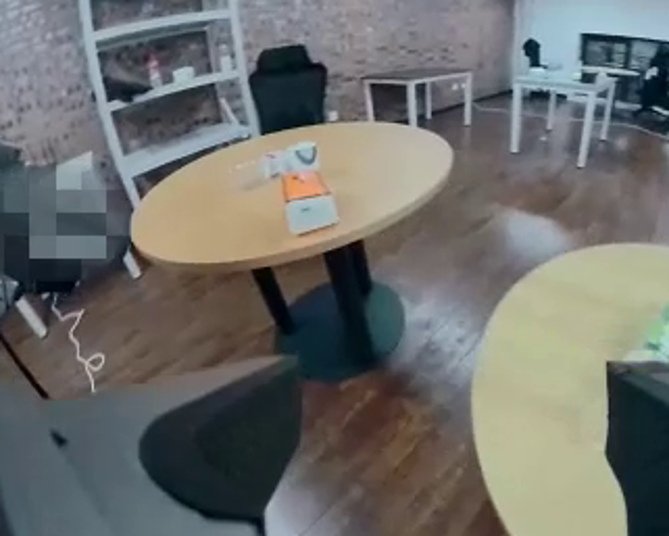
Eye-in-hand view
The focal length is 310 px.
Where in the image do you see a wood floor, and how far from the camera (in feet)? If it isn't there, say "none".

x=407, y=372, 3.8 ft

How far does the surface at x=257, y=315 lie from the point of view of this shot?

Roughly 5.3 ft.

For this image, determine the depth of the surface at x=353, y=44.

10.0 ft, roughly.

